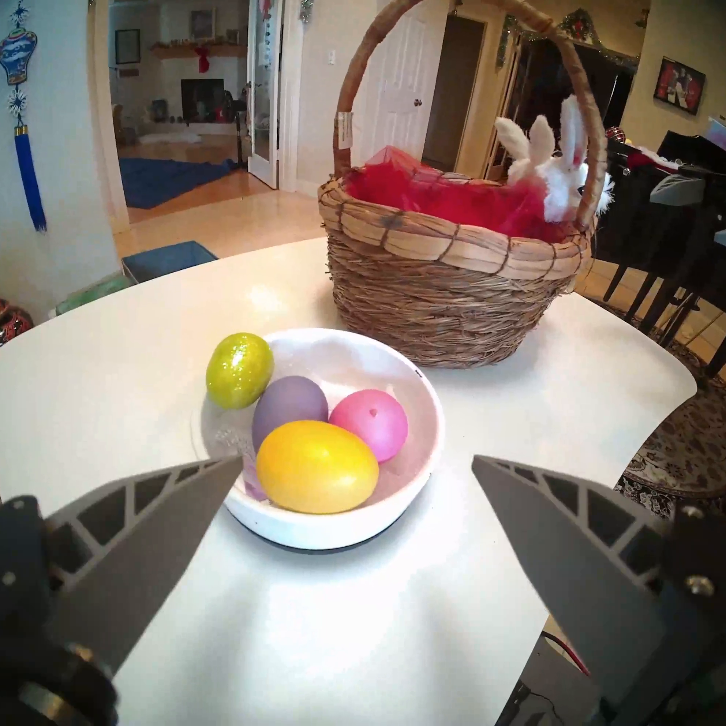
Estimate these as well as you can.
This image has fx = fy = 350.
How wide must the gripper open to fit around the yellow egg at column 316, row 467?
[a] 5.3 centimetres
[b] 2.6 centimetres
a
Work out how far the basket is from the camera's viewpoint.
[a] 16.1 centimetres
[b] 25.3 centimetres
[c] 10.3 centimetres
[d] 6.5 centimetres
b
